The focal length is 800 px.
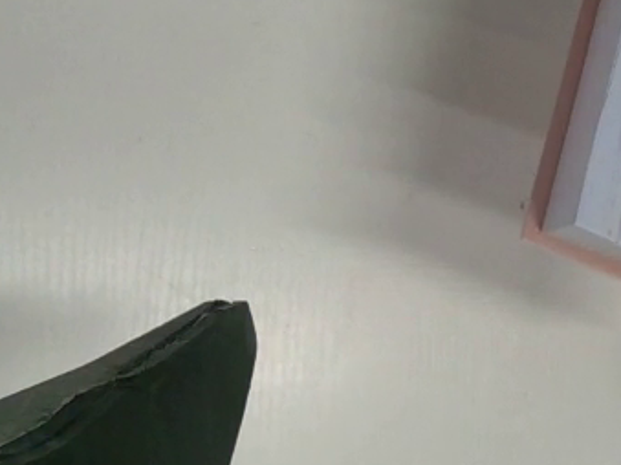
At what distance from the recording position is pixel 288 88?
1.346ft

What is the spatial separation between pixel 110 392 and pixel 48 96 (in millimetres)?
287

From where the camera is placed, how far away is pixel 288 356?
15.66 inches

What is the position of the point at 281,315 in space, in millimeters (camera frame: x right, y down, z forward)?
(-14, 42, 398)

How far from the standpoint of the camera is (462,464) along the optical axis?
1.417 feet

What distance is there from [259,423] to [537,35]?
0.288 m

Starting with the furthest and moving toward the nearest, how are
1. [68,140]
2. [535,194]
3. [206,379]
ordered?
[68,140]
[535,194]
[206,379]

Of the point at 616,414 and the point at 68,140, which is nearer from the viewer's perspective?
the point at 68,140

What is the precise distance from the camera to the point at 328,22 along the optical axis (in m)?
0.423

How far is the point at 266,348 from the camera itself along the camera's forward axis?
1.291ft

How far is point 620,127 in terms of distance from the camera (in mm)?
303

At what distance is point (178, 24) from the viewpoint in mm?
391

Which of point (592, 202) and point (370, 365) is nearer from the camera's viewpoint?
point (592, 202)

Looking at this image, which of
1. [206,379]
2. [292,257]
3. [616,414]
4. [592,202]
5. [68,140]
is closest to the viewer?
[206,379]

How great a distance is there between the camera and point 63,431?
9.3 cm

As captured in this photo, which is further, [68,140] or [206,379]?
[68,140]

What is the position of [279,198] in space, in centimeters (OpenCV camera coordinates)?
(-1.5, -1.6, 40.3)

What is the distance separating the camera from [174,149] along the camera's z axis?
38.5cm

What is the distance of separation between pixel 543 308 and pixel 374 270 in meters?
0.118

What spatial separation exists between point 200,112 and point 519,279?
205 millimetres

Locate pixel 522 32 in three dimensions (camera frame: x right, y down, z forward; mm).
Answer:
(131, -125, 477)

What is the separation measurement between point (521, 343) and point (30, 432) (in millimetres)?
396

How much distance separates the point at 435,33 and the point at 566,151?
16.3 centimetres
